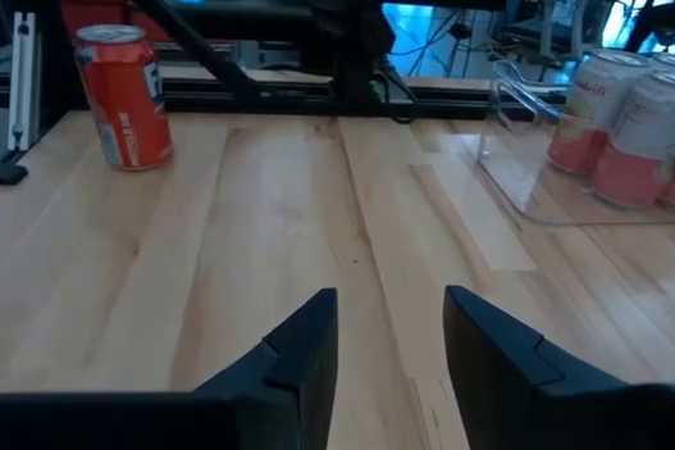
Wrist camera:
Camera frame question: should the TCP go up or down to point at the silver-white can near <669, 108>? Format: JSON -> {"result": "up"}
How far left/right must the TCP travel to sit in line with the silver-white can near <669, 108> in inches? Format: JSON Use signs: + is right. -> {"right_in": 10.8}
If I'm looking through this camera, how far away is the silver-white can near <669, 108> in inches? Format: JSON -> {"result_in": 14.2}
